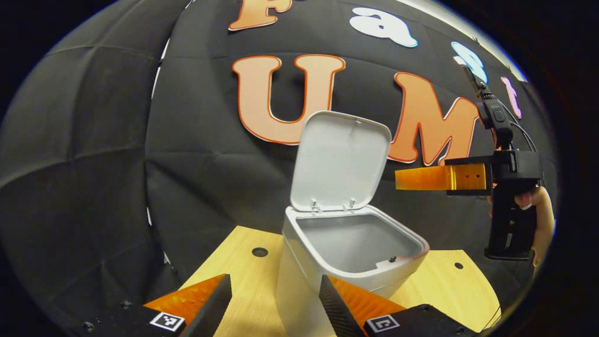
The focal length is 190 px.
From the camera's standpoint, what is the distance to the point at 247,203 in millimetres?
671

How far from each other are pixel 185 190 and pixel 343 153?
56.8 cm

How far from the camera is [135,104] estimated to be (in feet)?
1.37

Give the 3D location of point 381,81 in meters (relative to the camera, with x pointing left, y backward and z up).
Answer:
(-0.238, -0.455, 0.285)

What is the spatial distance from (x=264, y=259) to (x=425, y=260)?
0.63 metres

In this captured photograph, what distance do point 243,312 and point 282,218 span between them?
0.41 m

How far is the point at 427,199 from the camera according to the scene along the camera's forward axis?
0.56 meters

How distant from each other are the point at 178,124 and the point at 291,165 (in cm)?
40.4

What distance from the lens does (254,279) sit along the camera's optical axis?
1.458ft

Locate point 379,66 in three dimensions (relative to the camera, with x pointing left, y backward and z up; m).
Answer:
(-0.239, -0.443, 0.339)

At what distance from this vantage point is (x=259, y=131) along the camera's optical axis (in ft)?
1.84

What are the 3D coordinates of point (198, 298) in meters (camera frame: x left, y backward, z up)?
(0.060, -0.079, -0.089)

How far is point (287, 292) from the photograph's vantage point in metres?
0.29

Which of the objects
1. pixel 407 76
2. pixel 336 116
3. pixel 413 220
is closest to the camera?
pixel 336 116

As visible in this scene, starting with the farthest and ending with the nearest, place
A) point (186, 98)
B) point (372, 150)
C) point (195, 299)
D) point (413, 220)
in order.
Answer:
point (413, 220)
point (186, 98)
point (372, 150)
point (195, 299)

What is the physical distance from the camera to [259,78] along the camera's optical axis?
502mm

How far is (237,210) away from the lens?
2.250 feet

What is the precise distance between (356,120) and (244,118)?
357 mm

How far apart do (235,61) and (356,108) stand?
395 mm

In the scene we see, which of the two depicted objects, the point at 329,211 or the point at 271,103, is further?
the point at 271,103

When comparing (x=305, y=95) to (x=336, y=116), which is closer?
(x=336, y=116)

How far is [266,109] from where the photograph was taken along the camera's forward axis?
1.749 feet

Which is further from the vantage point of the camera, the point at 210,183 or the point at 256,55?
the point at 210,183
